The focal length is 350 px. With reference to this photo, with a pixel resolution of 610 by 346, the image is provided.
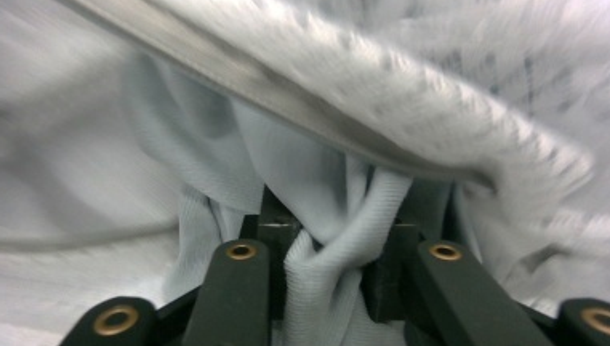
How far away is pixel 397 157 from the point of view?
3.07 inches

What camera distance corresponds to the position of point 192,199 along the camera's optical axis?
108 millimetres

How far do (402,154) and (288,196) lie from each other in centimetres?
2.8

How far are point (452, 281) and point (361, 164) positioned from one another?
3.1 cm

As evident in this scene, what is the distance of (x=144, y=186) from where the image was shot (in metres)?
0.118

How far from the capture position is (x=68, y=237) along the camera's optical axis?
12.0 centimetres

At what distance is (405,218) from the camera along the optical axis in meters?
0.089

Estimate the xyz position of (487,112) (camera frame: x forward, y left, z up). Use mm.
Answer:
(74, -38, 13)

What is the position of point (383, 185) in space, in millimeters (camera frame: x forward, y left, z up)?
(79, -18, -3)

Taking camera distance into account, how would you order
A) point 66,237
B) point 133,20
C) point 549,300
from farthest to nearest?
point 66,237, point 549,300, point 133,20

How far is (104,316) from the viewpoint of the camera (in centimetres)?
6.1

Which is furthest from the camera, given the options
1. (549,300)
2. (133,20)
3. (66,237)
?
(66,237)

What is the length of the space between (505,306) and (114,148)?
12.0 centimetres

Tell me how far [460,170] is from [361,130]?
0.026 meters

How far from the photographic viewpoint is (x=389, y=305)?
84 millimetres

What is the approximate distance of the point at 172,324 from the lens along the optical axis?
0.222 ft

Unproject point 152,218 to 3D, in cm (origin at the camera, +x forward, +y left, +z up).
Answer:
(11.9, 5.3, -1.6)

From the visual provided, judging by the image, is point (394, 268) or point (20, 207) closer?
point (394, 268)

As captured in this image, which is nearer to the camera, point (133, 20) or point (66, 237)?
point (133, 20)

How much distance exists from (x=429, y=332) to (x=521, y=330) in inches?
0.69

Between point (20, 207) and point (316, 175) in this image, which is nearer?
point (316, 175)

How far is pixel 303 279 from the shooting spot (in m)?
0.078

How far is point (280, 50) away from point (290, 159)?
2.7 cm
